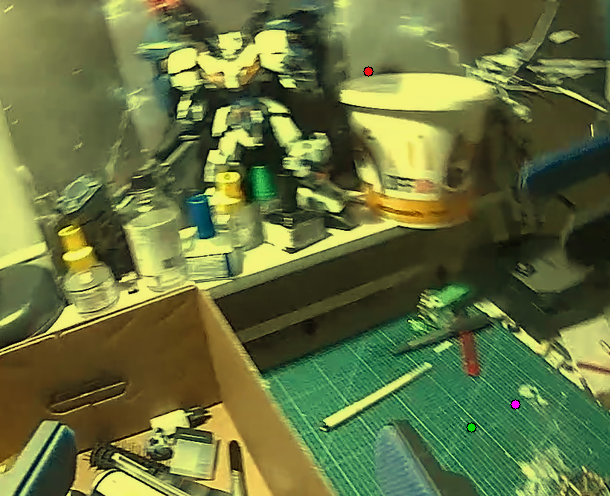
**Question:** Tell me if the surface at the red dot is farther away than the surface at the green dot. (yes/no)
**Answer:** Yes

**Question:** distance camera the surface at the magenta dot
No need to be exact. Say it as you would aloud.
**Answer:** Forty-five centimetres

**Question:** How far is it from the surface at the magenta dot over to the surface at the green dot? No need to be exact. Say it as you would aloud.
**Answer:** Six centimetres

